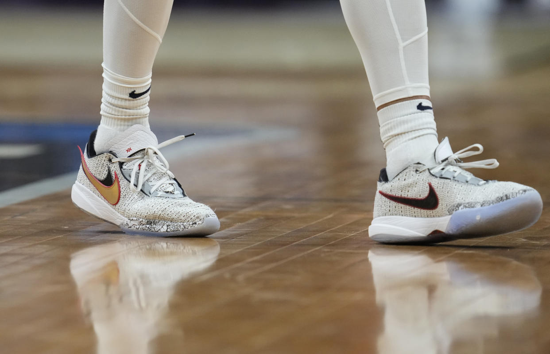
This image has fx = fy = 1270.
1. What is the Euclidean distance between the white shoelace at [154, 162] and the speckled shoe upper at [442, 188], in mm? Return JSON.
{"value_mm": 564}
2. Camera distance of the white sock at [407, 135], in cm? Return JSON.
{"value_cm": 224.9}
